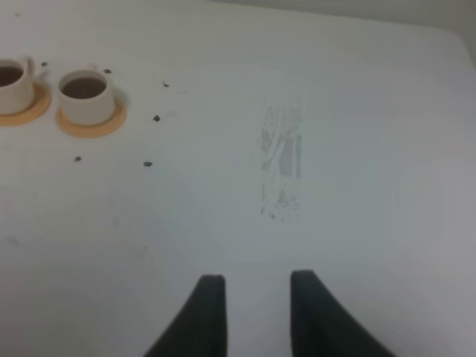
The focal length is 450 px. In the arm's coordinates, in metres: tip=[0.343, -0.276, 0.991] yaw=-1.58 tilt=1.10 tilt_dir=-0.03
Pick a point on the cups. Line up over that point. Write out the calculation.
Cups: pixel (11, 83)
Where the gripper would land: below the image
Offset right in the image ≈ -0.218 m
Offset up in the image ≈ 0.329 m
Image right, in the arm's axes = (cos(yaw), sin(yaw)) = (cos(-1.58), sin(-1.58)) = (-0.009, -1.000)
Image up, in the arm's axes = (-sin(yaw), cos(yaw)) = (1.000, -0.009)
Move = offset right × image right + offset up × image up = -0.218 × (-0.009, -1.000) + 0.329 × (1.000, -0.009) = (0.331, 0.215) m
Goal = tip + move = (0.343, -0.276) + (0.331, 0.215) = (0.674, -0.061) m
Distance to move = √(0.331² + 0.215²) = 0.395 m
Lined up before moving (within 0.02 m)? 0.395 ≥ 0.02, so no
